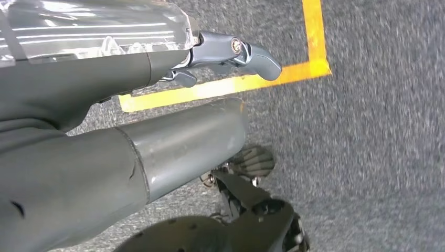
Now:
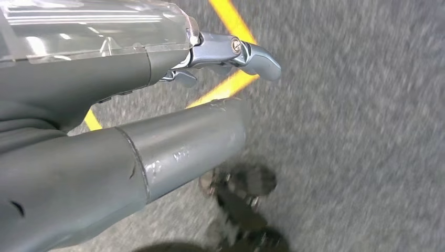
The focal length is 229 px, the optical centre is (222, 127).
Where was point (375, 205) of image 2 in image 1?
[370, 174]
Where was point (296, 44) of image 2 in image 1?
[275, 27]
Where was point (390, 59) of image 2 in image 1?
[366, 31]
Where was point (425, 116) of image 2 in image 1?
[406, 82]
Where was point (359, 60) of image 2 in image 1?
[337, 35]
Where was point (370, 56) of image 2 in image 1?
[348, 30]
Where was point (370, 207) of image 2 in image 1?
[366, 176]
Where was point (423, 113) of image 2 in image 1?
[404, 79]
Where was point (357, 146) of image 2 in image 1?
[345, 120]
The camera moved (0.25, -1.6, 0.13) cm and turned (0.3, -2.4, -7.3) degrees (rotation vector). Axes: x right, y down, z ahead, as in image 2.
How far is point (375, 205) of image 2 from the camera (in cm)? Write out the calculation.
Match in image 1: (370, 174)
Lens distortion: small
With the camera's turn undone = (370, 174) rotated by (-0.3, 2.4, 7.3) degrees = (377, 196)
Shift in y = 196 − 205 = -9 px, too small to triangulate
Depth by eye ≈ 41.0 cm
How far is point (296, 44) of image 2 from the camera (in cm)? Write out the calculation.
Match in image 1: (275, 27)
Lens distortion: small
With the camera's turn undone = (275, 27) rotated by (-0.3, 2.4, 7.3) degrees = (297, 35)
Shift in y = 35 − 44 = -9 px, too small to triangulate
Depth by eye ≈ 39.7 cm
